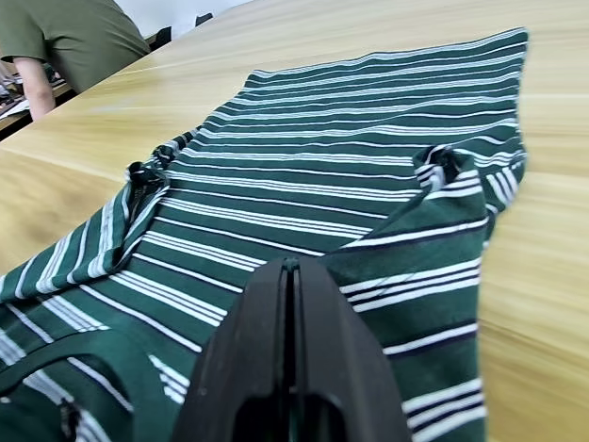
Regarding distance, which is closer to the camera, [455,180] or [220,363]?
[220,363]

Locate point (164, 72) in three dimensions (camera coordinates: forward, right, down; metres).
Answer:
(0.633, -0.279, -0.318)

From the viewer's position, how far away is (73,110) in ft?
2.14

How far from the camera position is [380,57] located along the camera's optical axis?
314 millimetres

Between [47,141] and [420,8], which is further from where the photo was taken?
[47,141]

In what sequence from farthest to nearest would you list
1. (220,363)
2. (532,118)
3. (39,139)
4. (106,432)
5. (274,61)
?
1. (39,139)
2. (274,61)
3. (532,118)
4. (106,432)
5. (220,363)

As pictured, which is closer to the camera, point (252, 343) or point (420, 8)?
point (252, 343)

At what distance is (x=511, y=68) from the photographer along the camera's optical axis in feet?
0.75

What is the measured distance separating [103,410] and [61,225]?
0.749 ft

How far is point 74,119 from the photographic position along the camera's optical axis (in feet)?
1.94

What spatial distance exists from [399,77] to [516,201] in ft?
0.59

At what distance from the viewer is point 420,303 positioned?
112 millimetres

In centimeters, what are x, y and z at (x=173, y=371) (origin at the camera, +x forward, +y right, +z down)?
(13.3, -5.8, 7.2)

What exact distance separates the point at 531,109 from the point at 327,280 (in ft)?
0.66

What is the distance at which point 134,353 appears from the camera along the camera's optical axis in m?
0.14

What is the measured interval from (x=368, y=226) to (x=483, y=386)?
87 millimetres

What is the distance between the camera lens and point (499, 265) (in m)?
0.13

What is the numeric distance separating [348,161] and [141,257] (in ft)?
0.53

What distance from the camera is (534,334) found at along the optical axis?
10.7 centimetres

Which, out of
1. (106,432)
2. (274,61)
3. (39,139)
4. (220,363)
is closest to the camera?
(220,363)

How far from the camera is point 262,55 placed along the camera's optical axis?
48.9 cm

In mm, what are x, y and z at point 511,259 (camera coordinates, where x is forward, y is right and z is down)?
(129, 98, 18)

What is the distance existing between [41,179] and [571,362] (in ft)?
1.79
